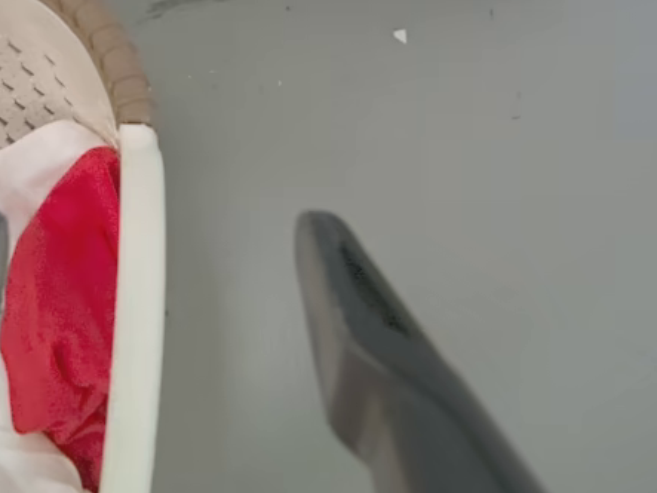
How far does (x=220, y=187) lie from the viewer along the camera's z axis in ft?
1.127

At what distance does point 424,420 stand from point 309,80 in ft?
0.950

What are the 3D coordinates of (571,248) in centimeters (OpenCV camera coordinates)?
(10.1, 0.0, 35.3)

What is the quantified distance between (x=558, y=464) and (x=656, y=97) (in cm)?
16.7

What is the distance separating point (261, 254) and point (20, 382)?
0.436 feet

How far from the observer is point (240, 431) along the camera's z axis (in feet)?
1.075

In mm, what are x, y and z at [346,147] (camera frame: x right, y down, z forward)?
(7, -46, 352)

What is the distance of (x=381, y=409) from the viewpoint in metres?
0.087

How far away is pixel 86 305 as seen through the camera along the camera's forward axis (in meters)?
0.249

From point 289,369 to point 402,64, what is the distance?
0.497 feet

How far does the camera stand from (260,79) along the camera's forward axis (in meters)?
0.353

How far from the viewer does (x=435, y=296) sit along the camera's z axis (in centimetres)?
34.4

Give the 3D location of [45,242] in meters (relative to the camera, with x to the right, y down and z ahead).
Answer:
(-0.102, -0.001, 0.254)

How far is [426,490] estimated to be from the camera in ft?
0.256

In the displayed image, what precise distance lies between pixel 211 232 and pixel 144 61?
0.303 ft

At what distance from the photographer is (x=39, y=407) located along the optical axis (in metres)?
0.241

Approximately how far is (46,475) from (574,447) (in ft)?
0.704

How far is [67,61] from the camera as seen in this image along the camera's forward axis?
0.724ft
